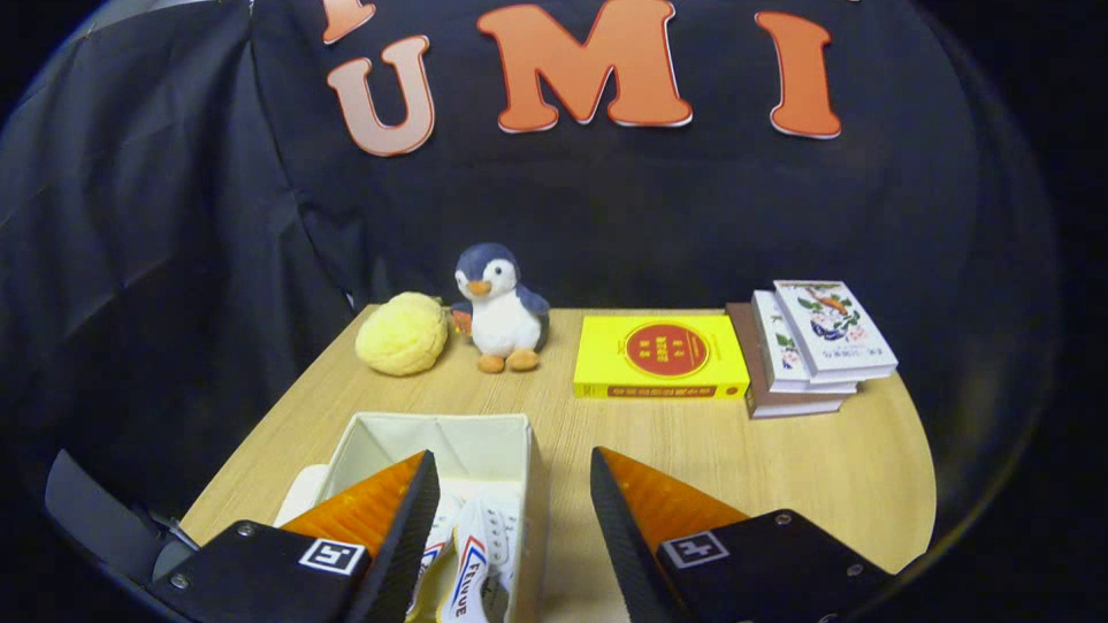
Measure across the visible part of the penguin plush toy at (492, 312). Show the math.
Physical span ≈ 12.4 cm
Edge pixels: (468, 324), (533, 292)
Span in pixels = √((533 − 468)² + (324 − 292)²) = 72 px
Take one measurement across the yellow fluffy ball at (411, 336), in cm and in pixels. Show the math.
Physical span ≈ 15.4 cm
Edge pixels: (363, 322), (445, 347)
Span in pixels = √((445 − 363)² + (347 − 322)²) = 86 px
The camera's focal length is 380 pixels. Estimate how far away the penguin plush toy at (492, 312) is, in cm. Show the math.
Distance = focal length × physical span ÷ span in pixels = 380 × 12.4 ÷ 72 = 65.4 cm
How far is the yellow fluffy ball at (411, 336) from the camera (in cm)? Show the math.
Distance = focal length × physical span ÷ span in pixels = 380 × 15.4 ÷ 86 = 68.0 cm
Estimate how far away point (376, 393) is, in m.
0.621
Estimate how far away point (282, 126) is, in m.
0.886
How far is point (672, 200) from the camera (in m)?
0.660
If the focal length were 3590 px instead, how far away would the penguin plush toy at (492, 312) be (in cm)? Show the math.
Distance = focal length × physical span ÷ span in pixels = 3590 × 12.4 ÷ 72 = 618.3 cm
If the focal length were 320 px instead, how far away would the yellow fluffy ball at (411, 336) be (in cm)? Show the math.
Distance = focal length × physical span ÷ span in pixels = 320 × 15.4 ÷ 86 = 57.3 cm
